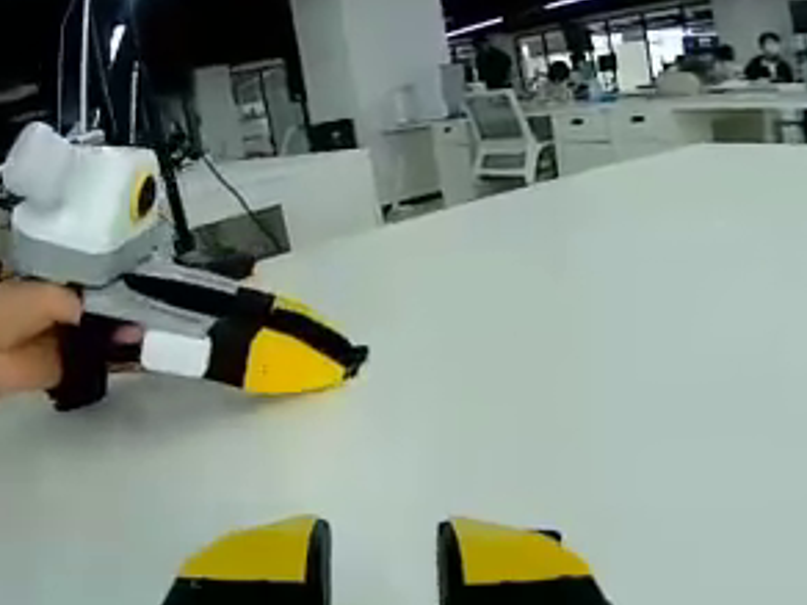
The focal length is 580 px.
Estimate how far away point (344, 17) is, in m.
4.462
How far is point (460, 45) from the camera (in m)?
5.556
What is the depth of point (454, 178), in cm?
395.4
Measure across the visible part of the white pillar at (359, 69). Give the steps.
Real span ≈ 128.9 cm
Edge pixels: (305, 79), (447, 55)
Span in the image = √((447 - 305)² + (79 - 55)²) = 144 px
